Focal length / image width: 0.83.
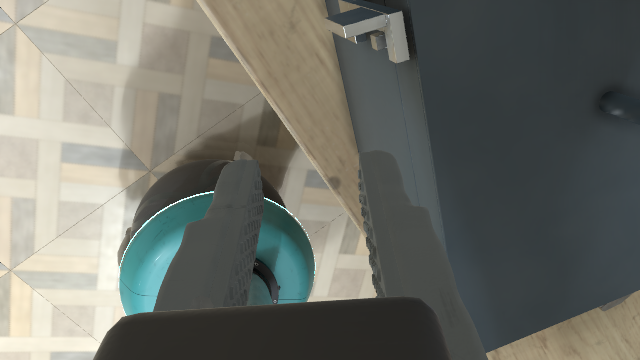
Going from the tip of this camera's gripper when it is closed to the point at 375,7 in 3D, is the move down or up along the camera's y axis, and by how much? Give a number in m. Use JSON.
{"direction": "up", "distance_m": 0.073}

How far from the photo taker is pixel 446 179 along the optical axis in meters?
0.24

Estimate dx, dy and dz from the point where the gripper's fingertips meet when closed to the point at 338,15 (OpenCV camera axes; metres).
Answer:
(0.011, -0.070, 0.060)

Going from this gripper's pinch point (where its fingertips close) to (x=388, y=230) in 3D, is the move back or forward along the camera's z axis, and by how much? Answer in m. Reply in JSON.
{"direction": "back", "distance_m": 0.047}

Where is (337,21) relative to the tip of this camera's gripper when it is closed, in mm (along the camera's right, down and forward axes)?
(10, -65, 49)

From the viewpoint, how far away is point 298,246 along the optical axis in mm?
971

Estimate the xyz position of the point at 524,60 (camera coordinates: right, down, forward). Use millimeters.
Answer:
(88, -51, 227)

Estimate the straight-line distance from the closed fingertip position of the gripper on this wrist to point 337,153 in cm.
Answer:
19.5

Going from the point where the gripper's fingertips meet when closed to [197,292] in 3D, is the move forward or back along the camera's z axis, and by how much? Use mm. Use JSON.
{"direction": "back", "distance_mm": 64}

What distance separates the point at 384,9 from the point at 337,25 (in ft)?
0.07

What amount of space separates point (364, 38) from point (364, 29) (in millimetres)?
52

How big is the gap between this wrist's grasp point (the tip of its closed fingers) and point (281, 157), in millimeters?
1147

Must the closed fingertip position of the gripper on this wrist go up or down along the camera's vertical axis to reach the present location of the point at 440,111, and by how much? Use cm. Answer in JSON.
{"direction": "up", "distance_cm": 2.9}

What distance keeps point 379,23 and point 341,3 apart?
58 millimetres

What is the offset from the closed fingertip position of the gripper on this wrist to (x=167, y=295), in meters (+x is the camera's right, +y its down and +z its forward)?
(-0.027, 0.023, -0.064)

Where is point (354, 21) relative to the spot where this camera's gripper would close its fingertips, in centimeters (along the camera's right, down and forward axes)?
(1.7, -6.2, 4.1)

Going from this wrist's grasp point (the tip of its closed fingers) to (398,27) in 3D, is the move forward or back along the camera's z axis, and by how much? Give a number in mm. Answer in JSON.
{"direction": "forward", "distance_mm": 41}

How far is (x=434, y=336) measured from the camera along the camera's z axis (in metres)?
0.04

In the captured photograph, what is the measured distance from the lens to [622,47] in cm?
23.8

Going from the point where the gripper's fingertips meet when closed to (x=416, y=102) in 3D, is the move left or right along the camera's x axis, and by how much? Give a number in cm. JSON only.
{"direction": "right", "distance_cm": 4.5}
